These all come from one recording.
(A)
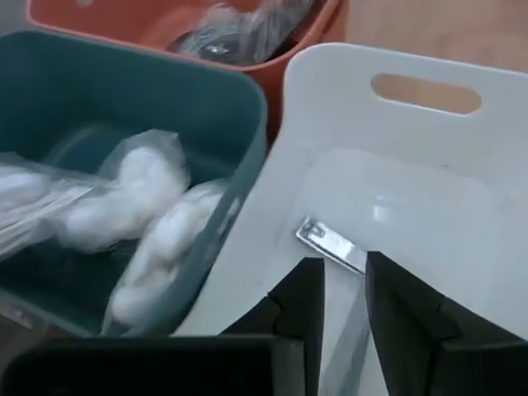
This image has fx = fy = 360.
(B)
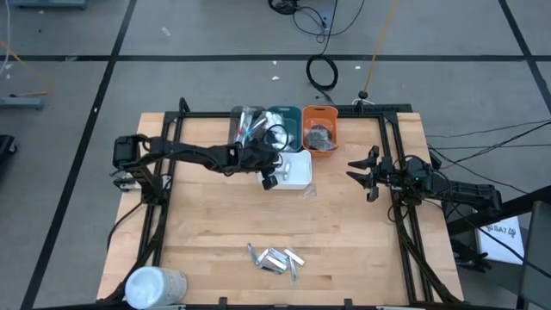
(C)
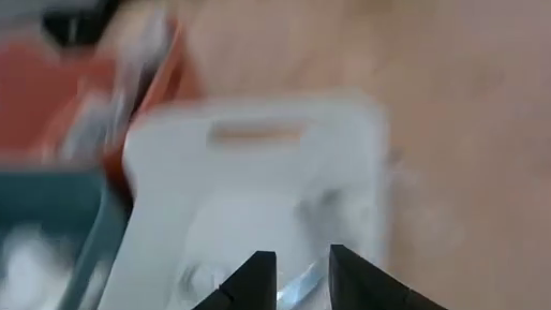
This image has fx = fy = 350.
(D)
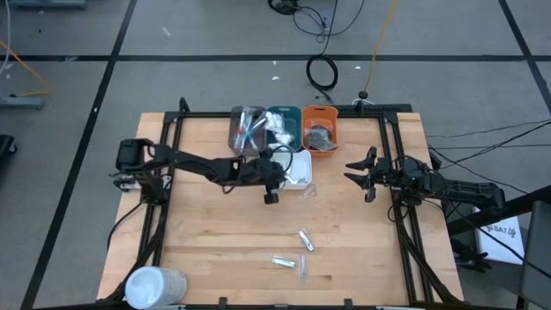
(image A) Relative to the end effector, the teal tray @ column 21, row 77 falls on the left.
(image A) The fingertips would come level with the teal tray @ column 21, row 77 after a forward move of 5.8 in.
